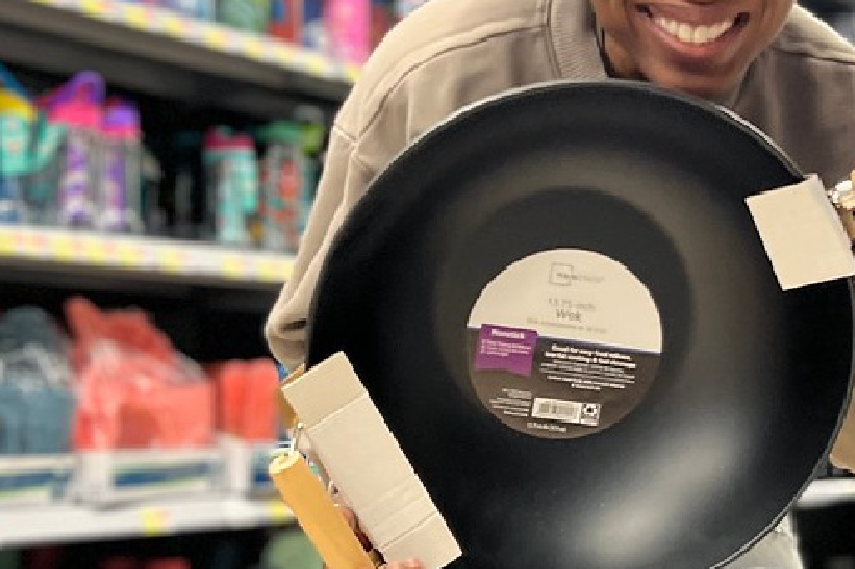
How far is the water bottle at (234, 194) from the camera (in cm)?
260.2
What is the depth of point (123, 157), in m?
2.42
